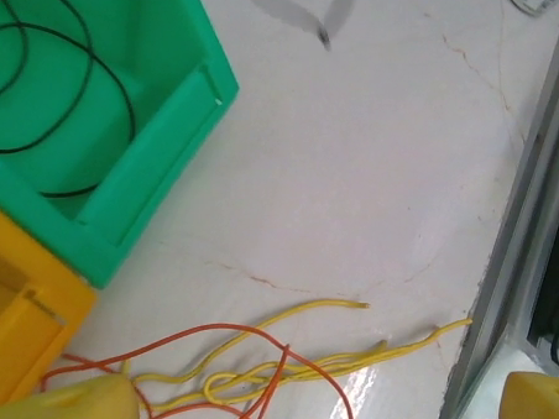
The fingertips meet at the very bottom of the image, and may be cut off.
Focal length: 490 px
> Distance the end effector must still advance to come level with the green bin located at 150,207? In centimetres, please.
Close to 11.6 cm.
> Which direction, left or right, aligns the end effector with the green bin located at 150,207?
Pretty sure it's left.
